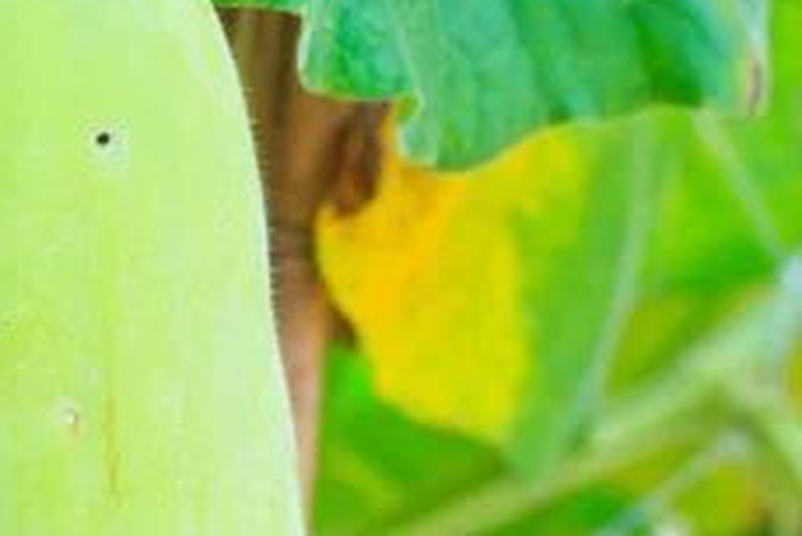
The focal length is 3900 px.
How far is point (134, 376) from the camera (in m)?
0.692
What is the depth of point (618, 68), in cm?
82.5
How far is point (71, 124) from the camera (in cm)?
69.3
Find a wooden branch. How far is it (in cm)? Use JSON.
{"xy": [306, 324], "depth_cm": 88.8}
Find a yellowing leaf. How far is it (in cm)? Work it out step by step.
Pixel: (499, 282)
Edge pixels: (383, 397), (646, 134)
Span in pixels = sqrt((646 - 383)^2 + (397 - 134)^2) = 372 px
Physical span: about 9.5 cm
Depth = focal length * physical span / span in pixels = 3900 * 9.5 / 372 = 99.6 cm
